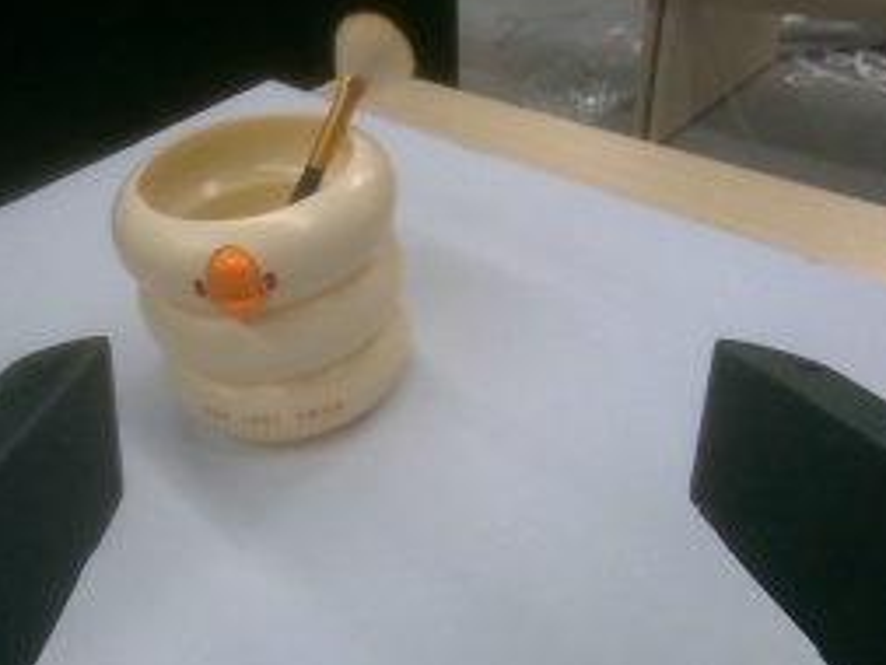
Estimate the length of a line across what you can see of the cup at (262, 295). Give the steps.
Real size: about 12.7 cm
Opposite edges: (245, 121), (277, 438)
Apparent size = sqrt((277 - 245)^2 + (438 - 121)^2) = 319 px
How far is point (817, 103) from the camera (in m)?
1.741
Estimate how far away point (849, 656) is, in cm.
7.5
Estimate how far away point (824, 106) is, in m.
1.727
